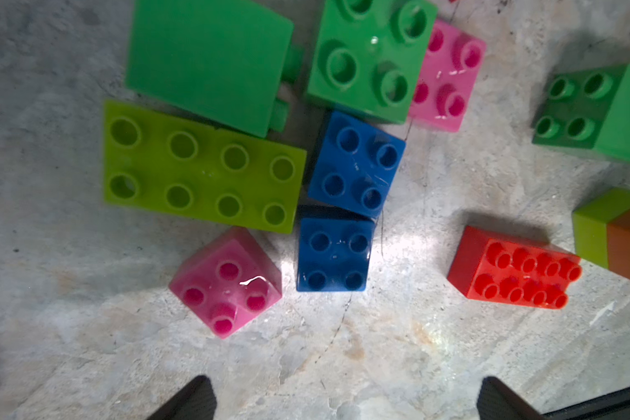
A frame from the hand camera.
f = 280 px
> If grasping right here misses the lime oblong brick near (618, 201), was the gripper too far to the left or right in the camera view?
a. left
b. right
a.
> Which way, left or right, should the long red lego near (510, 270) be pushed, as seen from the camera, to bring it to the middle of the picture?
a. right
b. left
b.
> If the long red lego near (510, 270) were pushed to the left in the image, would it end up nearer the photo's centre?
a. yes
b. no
a.
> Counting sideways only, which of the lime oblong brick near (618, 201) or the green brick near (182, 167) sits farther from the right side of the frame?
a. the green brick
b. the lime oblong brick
a.
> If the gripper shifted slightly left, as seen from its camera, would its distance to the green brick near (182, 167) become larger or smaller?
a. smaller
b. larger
a.
